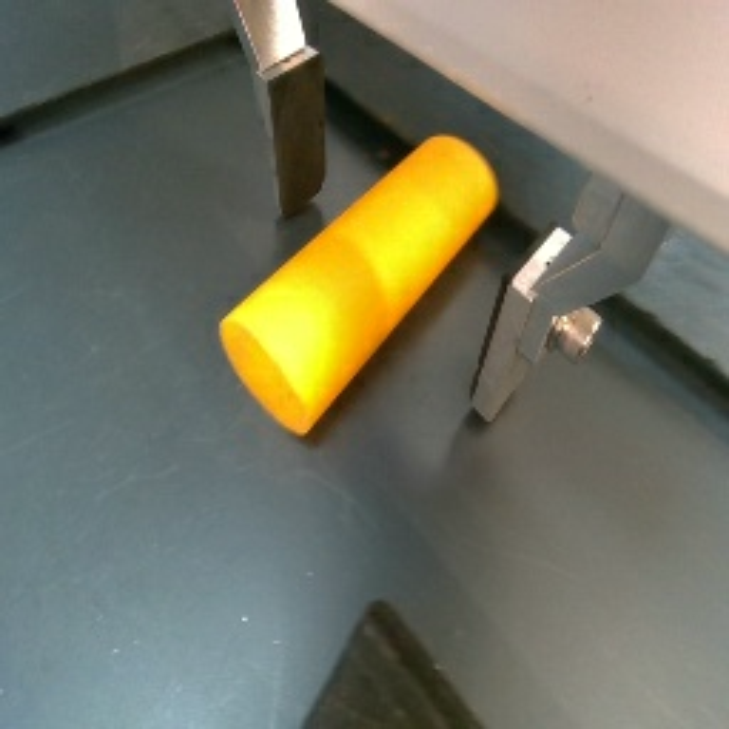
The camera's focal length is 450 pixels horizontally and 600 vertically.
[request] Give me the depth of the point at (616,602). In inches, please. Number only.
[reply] 4.3
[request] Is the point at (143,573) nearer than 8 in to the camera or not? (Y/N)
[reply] Y.
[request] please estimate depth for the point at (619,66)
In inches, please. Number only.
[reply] 2.2
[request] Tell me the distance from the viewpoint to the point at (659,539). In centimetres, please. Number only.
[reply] 11.7
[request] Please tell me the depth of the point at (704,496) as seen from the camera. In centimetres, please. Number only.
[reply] 12.5
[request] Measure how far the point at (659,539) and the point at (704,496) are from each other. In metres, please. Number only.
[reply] 0.020
